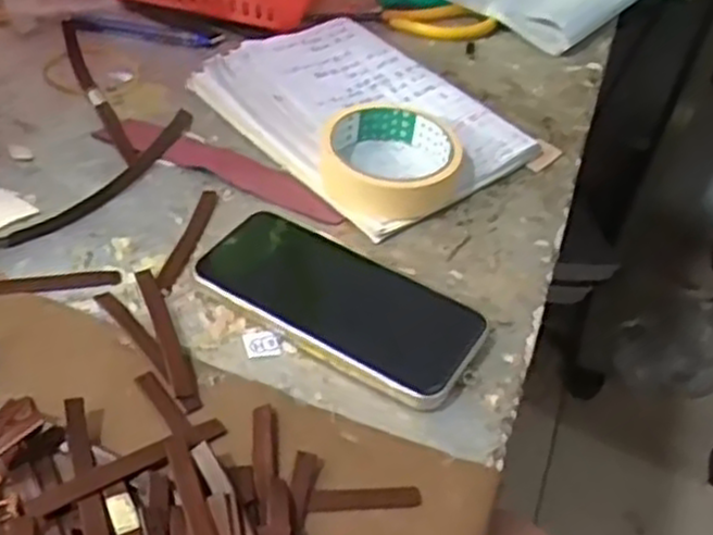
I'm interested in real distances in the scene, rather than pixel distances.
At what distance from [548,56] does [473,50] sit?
0.063 meters

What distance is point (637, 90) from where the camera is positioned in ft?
4.526

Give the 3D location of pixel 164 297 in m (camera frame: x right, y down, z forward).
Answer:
(-0.107, 0.017, 0.467)

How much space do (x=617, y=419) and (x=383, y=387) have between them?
42.95 inches

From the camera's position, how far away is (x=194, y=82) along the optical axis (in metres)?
0.621

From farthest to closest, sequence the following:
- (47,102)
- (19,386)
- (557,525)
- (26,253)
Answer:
(557,525) → (47,102) → (26,253) → (19,386)

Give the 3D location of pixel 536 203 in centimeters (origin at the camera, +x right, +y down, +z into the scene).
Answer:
(11.9, -4.2, 56.6)

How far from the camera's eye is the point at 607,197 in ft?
5.056

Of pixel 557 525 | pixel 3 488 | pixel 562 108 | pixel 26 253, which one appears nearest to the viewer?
pixel 3 488

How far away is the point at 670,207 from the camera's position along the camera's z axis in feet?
5.088

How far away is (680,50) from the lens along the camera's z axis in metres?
1.286

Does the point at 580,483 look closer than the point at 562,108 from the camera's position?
No

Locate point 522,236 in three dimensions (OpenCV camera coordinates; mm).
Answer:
(104, -20, 538)

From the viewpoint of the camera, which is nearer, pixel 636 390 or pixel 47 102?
pixel 47 102

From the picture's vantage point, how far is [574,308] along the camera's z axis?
1.401 meters

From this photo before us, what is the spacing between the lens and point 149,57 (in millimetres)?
652

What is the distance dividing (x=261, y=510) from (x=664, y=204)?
52.75 inches

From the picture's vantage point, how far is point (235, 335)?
17.74 inches

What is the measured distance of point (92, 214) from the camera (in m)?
0.509

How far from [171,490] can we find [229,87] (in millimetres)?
338

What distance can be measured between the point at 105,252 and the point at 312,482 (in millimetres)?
194

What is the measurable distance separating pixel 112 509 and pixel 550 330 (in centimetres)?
113.7

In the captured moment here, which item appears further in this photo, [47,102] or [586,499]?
[586,499]
